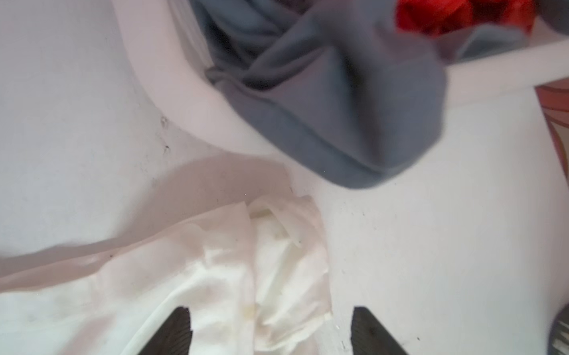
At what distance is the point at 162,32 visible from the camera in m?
0.071

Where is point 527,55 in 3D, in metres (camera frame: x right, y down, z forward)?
(0.089, -0.043, 0.104)

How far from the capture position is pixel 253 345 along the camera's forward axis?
14.3 cm

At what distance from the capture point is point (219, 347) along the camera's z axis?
0.139 m

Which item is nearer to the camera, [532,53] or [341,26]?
[341,26]

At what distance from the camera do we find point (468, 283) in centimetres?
21.2

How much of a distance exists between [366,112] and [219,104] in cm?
3.9

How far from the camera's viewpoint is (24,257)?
14.2cm

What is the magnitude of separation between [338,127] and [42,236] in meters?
0.175

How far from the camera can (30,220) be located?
0.473ft

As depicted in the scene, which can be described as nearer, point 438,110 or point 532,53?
point 438,110

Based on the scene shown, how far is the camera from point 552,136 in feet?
0.876

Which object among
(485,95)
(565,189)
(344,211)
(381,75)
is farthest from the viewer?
(565,189)

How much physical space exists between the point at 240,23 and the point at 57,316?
168 mm

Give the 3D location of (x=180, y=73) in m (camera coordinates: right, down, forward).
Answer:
(-0.029, -0.027, 0.071)

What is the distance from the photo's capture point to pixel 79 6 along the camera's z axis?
159 mm

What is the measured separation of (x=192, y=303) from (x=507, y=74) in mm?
165

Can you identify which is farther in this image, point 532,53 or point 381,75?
point 532,53

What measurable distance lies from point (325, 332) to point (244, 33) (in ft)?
0.567

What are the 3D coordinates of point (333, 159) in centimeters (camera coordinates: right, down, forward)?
(1.2, -0.5, 7.1)

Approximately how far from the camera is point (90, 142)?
0.508 feet

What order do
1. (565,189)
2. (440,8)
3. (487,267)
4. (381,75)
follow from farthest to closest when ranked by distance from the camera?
(565,189) → (487,267) → (440,8) → (381,75)
